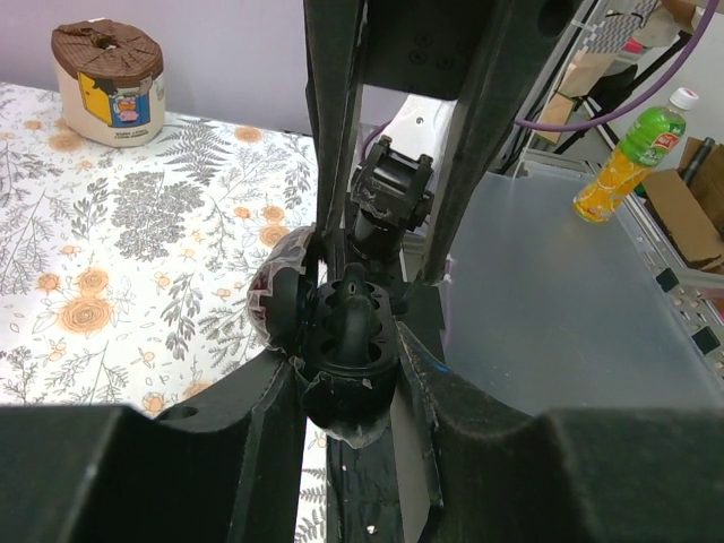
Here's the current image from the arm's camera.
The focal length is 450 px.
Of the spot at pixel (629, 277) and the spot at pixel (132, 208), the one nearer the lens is the spot at pixel (132, 208).
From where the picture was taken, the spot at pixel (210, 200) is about 56.0 centimetres away.
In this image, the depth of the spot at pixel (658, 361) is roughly 56.4 centimetres.
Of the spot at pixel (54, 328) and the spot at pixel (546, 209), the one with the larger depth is the spot at pixel (546, 209).
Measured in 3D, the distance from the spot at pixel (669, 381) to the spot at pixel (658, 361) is 2.9 centimetres.
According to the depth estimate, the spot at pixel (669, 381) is 54.4 centimetres from the camera.
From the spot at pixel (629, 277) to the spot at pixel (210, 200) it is 61.5 centimetres.
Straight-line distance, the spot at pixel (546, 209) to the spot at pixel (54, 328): 69.7 centimetres.
